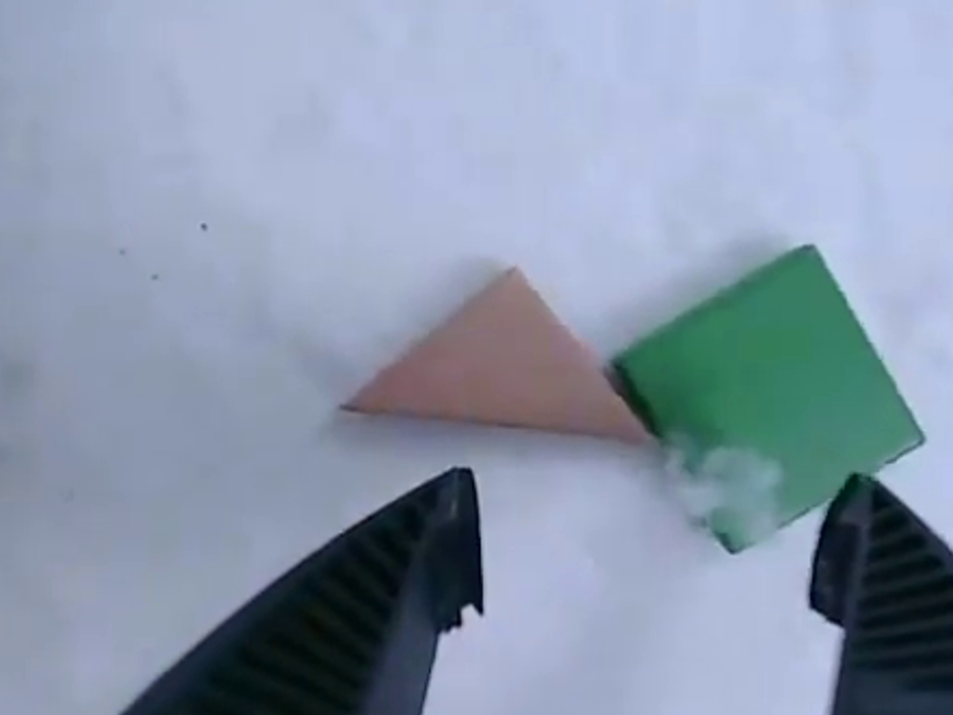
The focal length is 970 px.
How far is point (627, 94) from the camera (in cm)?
15.4
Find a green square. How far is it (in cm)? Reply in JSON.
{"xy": [765, 393], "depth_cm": 15.2}
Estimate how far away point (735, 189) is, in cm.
15.6
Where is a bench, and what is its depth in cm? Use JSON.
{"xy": [256, 100], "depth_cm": 15.2}
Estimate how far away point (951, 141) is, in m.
0.16
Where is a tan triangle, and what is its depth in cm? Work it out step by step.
Position in the image: (499, 371)
Edge pixels: (496, 425), (514, 270)
Apparent span = sqrt((514 - 496)^2 + (425 - 270)^2) = 156 px
Actual span ≈ 2.4 cm
Distance from the camera = focal length * actual span / apparent span = 970 * 2.4 / 156 = 14.9 cm
